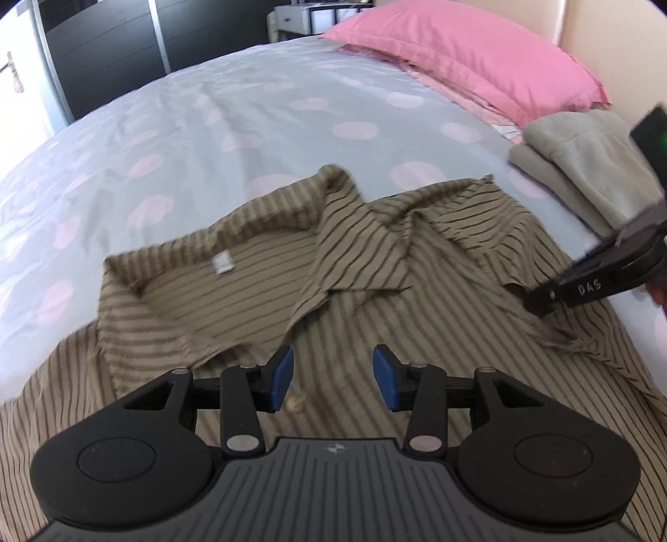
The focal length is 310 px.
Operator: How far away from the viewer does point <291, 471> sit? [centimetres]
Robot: 5.2 cm
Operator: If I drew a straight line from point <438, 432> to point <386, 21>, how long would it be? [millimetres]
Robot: 924 mm
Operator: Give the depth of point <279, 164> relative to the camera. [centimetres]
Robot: 37.6 cm
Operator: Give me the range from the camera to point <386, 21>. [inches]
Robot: 24.5 in
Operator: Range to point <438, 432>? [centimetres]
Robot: 6.3 cm
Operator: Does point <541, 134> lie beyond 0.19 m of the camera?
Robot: yep
